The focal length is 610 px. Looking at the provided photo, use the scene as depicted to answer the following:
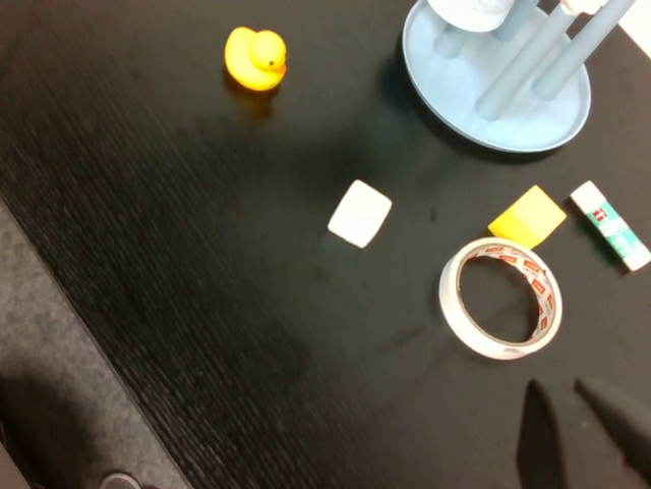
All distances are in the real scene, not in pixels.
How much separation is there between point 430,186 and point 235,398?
23.9cm

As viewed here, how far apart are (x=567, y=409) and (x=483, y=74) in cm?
52.7

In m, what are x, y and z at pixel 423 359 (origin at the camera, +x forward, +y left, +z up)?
(0.451, -0.078, -0.078)

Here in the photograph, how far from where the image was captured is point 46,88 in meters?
0.458

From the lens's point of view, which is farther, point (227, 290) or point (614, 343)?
point (614, 343)

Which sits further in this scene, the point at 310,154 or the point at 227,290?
the point at 310,154

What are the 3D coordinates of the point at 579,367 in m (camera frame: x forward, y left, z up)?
(0.484, -0.204, -0.090)

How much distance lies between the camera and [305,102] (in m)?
0.515

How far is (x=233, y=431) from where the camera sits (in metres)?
0.397

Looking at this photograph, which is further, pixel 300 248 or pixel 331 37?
pixel 331 37

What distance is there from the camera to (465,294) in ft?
1.576

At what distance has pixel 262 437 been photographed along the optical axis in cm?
40.0

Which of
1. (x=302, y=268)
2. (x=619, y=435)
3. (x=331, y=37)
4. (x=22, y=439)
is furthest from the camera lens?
(x=22, y=439)

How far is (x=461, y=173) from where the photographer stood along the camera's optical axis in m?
0.529

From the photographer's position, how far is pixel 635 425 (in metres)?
0.094

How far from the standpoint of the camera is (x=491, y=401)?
0.453 metres

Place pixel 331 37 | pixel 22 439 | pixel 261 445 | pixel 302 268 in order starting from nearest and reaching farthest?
pixel 261 445 → pixel 302 268 → pixel 331 37 → pixel 22 439

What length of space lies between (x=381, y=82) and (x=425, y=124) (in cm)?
5.5

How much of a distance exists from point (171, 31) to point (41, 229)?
0.201m

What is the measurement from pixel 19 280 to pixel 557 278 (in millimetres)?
858

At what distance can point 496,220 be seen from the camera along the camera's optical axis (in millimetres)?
500

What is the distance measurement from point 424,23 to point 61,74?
32.6 cm

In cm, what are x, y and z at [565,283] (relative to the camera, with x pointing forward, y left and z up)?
(51.1, -20.4, -2.6)
